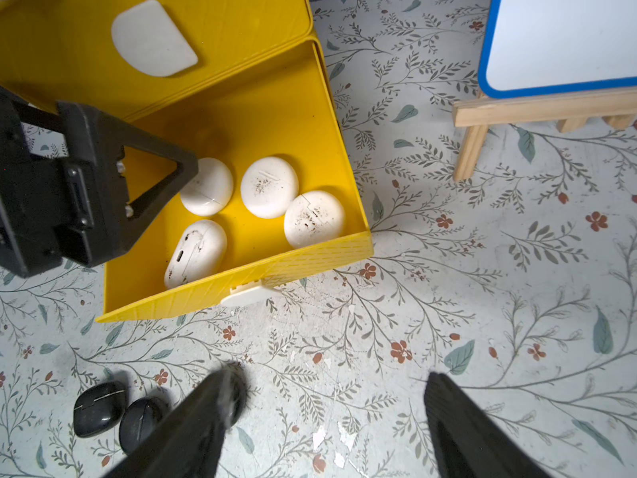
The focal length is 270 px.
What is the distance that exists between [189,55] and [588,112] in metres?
0.275

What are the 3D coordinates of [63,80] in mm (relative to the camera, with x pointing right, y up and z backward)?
(-155, 90, -168)

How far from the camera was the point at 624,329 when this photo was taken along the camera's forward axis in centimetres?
20.9

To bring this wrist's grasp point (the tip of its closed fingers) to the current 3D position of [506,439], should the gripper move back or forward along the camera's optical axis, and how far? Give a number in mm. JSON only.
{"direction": "back", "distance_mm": 33}

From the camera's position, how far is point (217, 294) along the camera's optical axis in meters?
0.186

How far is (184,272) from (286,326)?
118 mm

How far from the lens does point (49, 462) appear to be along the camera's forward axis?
0.316 meters

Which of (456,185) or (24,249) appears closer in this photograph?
(24,249)

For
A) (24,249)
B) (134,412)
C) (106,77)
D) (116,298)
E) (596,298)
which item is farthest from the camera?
(134,412)

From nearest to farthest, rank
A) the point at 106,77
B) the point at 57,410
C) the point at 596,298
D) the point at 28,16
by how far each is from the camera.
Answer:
the point at 28,16, the point at 106,77, the point at 596,298, the point at 57,410

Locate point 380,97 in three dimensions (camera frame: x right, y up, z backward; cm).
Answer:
(7.9, 16.9, -33.6)

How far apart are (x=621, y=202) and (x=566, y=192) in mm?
42

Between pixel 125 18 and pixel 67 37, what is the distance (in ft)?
0.117

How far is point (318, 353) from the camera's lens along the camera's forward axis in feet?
0.887

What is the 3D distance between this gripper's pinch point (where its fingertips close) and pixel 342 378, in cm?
18.0

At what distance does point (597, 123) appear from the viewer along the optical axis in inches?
10.08

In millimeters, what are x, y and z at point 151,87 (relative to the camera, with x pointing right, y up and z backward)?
(-112, 96, -184)

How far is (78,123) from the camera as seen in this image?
124mm

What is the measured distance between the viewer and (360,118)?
0.335m

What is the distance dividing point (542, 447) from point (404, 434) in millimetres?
104

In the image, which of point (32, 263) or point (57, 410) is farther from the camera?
point (57, 410)

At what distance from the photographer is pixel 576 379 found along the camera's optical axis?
209mm

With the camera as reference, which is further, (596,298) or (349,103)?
(349,103)

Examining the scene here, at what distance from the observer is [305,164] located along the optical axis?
9.29 inches

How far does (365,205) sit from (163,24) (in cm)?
21.8

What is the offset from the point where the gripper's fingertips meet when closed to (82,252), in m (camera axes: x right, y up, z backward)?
(-0.119, 0.043, -0.039)

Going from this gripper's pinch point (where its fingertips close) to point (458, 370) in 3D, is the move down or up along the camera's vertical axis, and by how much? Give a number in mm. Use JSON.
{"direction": "down", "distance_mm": 59}
